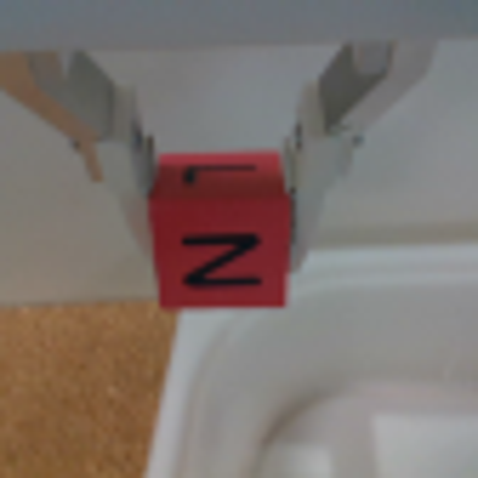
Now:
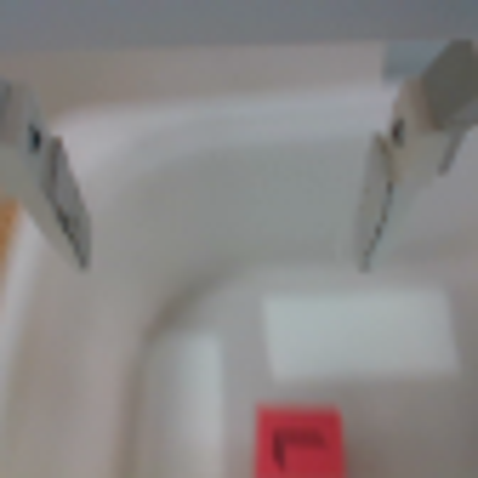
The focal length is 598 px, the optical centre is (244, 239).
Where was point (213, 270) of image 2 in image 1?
[325, 390]
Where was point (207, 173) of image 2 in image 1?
[328, 311]
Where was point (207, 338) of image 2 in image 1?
[321, 459]
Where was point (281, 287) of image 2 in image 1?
[390, 410]
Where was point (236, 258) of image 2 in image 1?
[347, 380]
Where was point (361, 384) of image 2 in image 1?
out of view
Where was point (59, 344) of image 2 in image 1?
out of view
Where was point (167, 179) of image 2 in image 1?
[292, 317]
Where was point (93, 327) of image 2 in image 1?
[224, 455]
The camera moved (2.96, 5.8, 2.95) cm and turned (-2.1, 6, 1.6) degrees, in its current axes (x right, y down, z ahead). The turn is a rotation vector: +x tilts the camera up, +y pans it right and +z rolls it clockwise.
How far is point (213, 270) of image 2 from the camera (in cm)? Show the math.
Match in image 1: (325, 390)
Lens distortion: small
With the camera's turn undone = (325, 390) rotated by (2.1, -6, -1.6) degrees = (265, 364)
Parallax in y = 364 − 270 = 94 px
Pixels from centre = 364 − 239 = 125 px
Depth = (focal length × move down − pixels from centre × move ahead) / parallax = (598 × 5.8 − 125 × 2.95) / 94 = (3468.4 − 368.75) / 94 = 3099.65 / 94 = 33.0 cm
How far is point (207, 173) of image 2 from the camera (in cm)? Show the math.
Match in image 1: (328, 311)
Lens distortion: small
With the camera's turn undone = (328, 311) rotated by (2.1, -6, -1.6) degrees = (266, 287)
Parallax in y = 287 − 173 = 114 px
Pixels from centre = 287 − 239 = 48 px
Depth = (focal length × move down − pixels from centre × move ahead) / parallax = (598 × 5.8 − 48 × 2.95) / 114 = (3468.4 − 141.6) / 114 = 3326.8 / 114 = 29.2 cm
